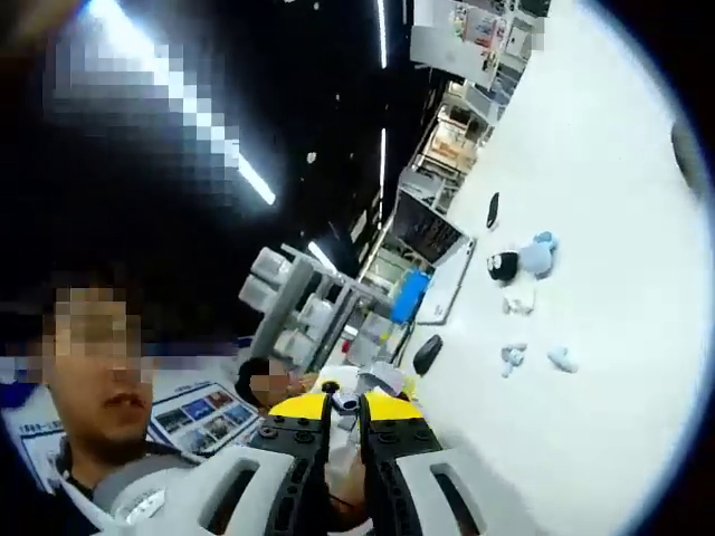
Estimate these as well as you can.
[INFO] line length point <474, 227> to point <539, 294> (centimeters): 40.5
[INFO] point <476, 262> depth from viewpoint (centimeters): 40.6
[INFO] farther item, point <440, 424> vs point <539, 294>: point <440, 424>
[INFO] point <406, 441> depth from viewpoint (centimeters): 6.6
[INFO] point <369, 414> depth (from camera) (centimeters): 8.5
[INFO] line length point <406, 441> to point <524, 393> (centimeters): 13.8
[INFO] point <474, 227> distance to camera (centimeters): 52.3
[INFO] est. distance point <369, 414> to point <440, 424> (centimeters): 21.0
